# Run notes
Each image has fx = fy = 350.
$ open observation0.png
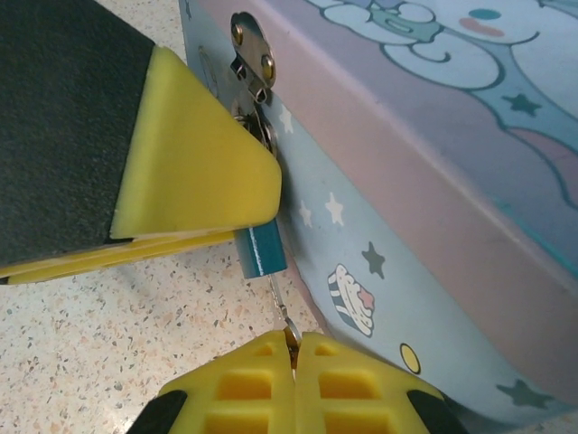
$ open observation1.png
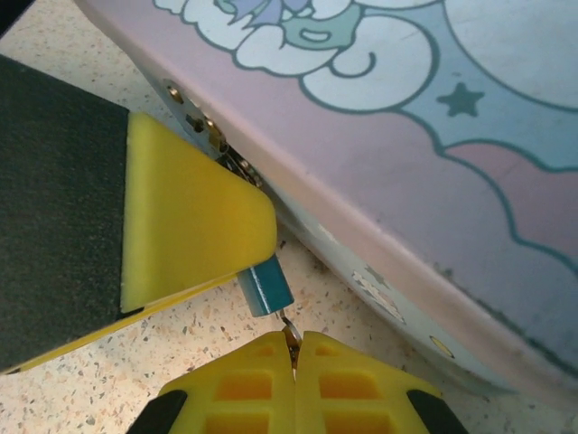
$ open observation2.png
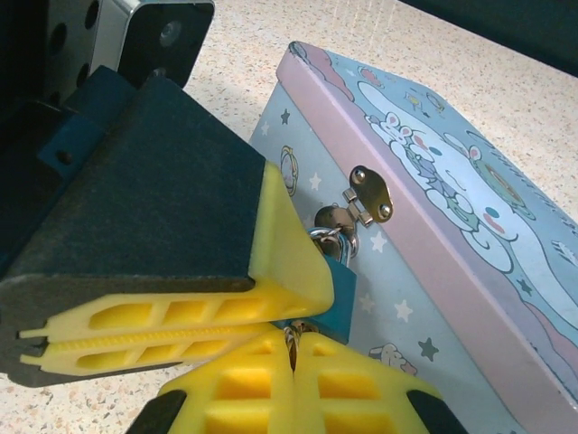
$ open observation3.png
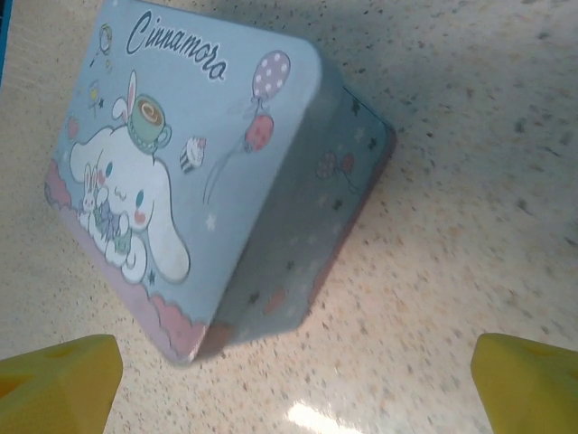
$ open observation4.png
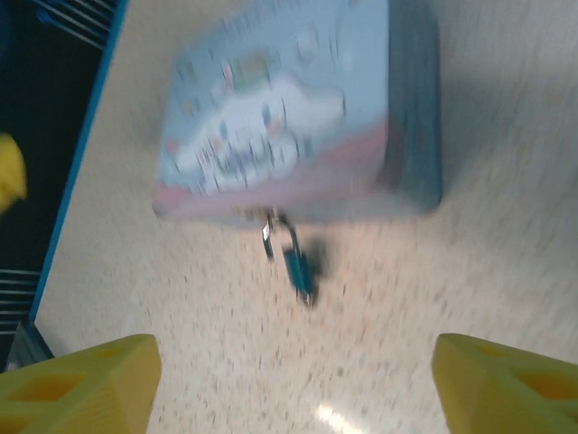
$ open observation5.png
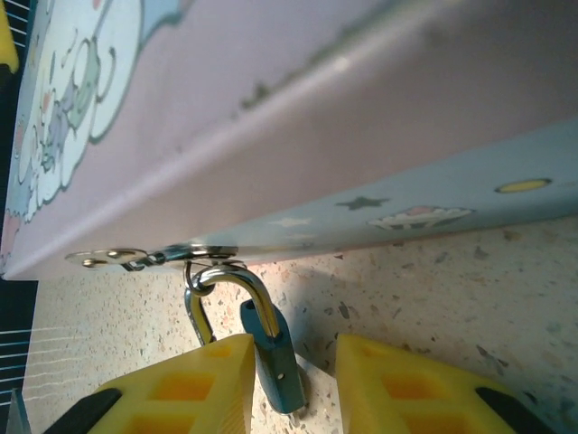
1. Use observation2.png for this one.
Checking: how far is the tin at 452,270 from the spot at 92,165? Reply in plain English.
Just about 9.5cm.
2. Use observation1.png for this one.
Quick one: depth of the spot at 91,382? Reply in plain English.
The spot at 91,382 sits about 14.8cm away.
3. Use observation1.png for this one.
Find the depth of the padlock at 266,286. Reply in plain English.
8.3cm or so.
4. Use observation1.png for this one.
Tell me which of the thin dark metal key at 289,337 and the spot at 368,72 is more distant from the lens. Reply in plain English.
The farther one is the thin dark metal key at 289,337.
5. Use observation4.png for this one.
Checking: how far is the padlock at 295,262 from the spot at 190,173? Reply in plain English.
My estimate is 8.6cm.
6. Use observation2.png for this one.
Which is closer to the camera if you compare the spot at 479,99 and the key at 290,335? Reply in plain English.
The key at 290,335 is in front.
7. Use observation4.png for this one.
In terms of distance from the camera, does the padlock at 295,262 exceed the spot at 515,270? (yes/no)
yes
